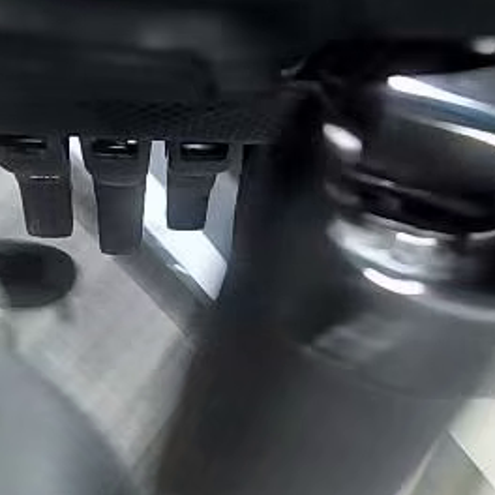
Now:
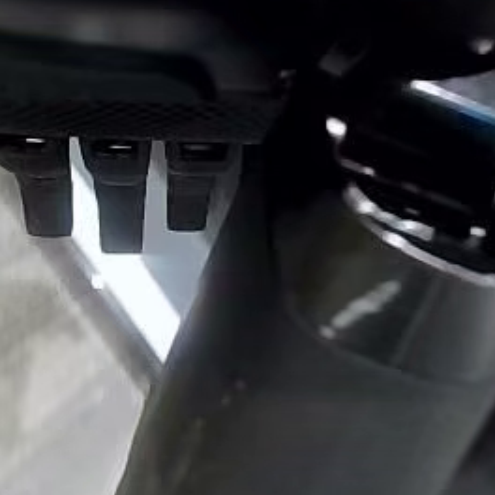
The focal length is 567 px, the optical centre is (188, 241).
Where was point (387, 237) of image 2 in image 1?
moved
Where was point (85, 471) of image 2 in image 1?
out of view
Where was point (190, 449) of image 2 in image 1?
on the gripper
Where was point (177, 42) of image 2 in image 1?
on the gripper
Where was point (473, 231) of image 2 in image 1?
on the gripper
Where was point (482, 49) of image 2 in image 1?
on the gripper
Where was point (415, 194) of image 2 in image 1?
on the gripper
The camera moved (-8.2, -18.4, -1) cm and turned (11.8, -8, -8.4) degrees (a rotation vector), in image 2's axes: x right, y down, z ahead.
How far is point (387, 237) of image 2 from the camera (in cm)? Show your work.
In image 1: it moved, so can't triangulate
Depth by eye ≈ 6.1 cm
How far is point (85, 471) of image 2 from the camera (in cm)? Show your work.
In image 1: out of view, so can't triangulate
Depth by eye ≈ 59.3 cm
